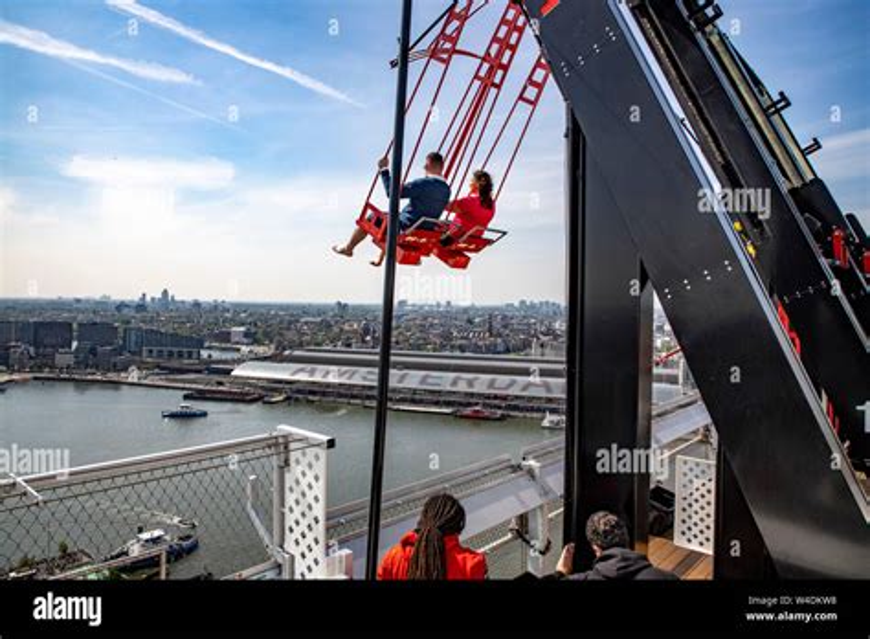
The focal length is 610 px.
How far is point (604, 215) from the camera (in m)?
3.761
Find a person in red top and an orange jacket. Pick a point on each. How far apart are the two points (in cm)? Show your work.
Person in red top: at (434, 548), depth ≈ 285.0 cm
Orange jacket: at (452, 551), depth ≈ 286.0 cm
Gap across the image ≈ 8.9 cm
Depth gap = 286.0 − 285.0 = 1.0 cm
Total distance = √(gap across the image² + depth gap²) = √(8.9² + 1.0²) = 9.0 cm
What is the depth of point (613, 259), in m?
3.731
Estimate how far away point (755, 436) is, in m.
3.045
